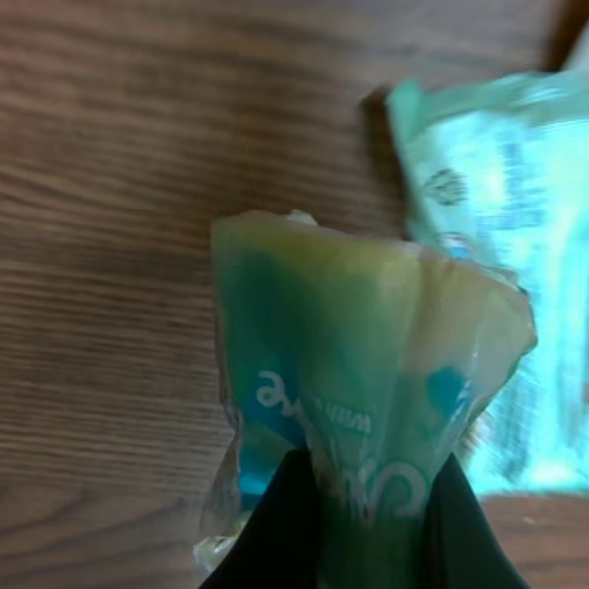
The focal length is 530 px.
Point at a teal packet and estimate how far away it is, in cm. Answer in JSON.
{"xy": [547, 164], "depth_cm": 12.9}
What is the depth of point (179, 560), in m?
0.201
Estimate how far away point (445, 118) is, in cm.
12.9
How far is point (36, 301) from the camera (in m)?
0.166
